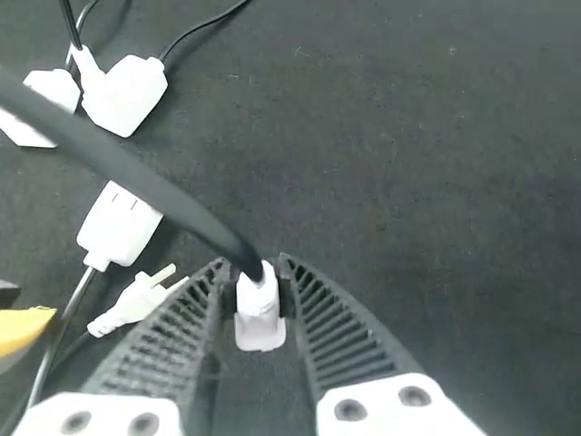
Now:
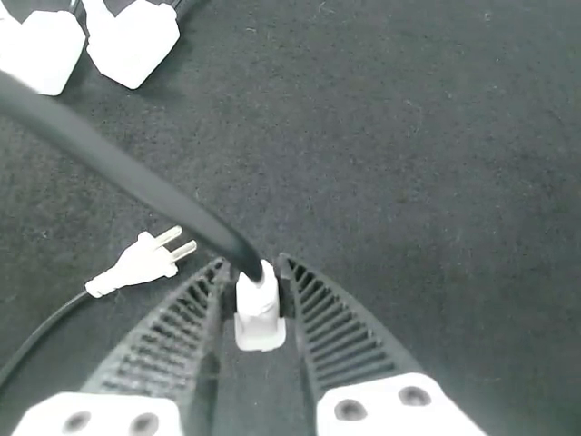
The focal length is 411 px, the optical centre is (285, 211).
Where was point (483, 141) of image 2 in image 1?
[453, 168]
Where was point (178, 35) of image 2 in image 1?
[166, 85]
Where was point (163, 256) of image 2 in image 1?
[160, 293]
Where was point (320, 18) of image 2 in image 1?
[296, 62]
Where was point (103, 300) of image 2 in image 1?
[105, 339]
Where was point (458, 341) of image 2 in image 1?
[441, 359]
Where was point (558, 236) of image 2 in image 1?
[529, 254]
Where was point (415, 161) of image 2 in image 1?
[391, 190]
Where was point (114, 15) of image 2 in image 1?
[105, 72]
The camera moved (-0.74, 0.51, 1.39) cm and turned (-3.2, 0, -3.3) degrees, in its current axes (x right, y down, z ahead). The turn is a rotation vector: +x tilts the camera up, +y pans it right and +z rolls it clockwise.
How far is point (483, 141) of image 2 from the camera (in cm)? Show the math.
In image 1: (453, 168)
Lens distortion: small
Corrected for the turn = (453, 168) rotated by (3.2, 0, 3.3) degrees = (457, 154)
Disparity in x = 457 − 483 = -26 px
Pixels from centre = 457 − 285 = 172 px
Depth = (focal length × move right − pixels from centre × move ahead) ÷ disparity = (411 × (-0.74) − 172 × 1.39) ÷ (-26) = (-304.14 − 239.08) ÷ (-26) = -543.22 ÷ (-26) = 20.9 cm
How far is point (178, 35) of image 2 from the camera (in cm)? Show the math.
In image 1: (166, 85)
Lens distortion: small
Corrected for the turn = (166, 85) rotated by (3.2, 0, 3.3) degrees = (172, 53)
Disparity in y = 53 − 35 = 18 px
Pixels from centre = 53 − 211 = -158 px
Depth = (focal length × move down − pixels from centre × move ahead) ÷ disparity = (411 × 0.51 − (-158) × 1.39) ÷ 18 = (209.61 − (-219.62)) ÷ 18 = 429.23 ÷ 18 = 23.8 cm
